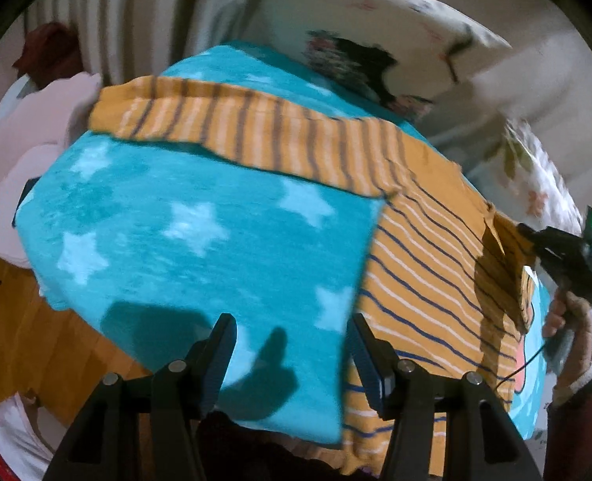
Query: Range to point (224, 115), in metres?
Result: 0.246 metres
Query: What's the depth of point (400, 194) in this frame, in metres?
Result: 0.286 metres
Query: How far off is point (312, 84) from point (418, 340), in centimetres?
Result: 39.8 centimetres
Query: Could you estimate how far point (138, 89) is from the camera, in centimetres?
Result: 20.2 centimetres
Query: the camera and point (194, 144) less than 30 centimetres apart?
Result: yes
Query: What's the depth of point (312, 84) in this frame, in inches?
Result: 13.6 inches
